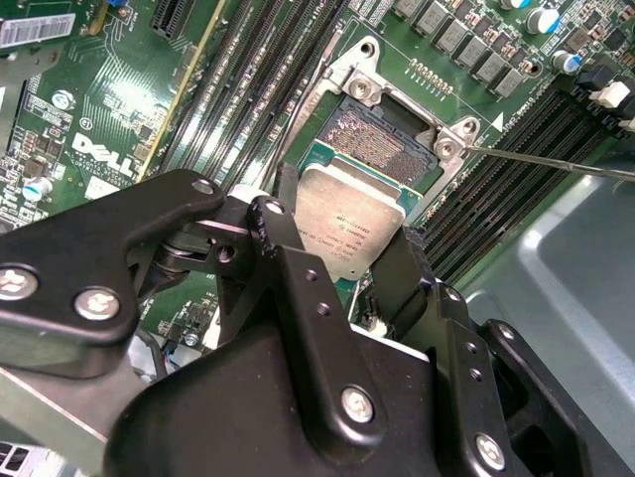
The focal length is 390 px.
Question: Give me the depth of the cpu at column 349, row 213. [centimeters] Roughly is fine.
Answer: 14 cm

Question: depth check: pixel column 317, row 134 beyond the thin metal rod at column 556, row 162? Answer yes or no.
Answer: yes

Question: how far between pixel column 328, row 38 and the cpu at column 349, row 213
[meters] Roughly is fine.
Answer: 0.07 m

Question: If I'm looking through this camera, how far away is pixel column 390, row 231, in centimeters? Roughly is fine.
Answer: 15 cm

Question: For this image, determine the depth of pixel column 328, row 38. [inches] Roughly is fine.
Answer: 6 in

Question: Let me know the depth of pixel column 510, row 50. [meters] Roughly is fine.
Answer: 0.15 m

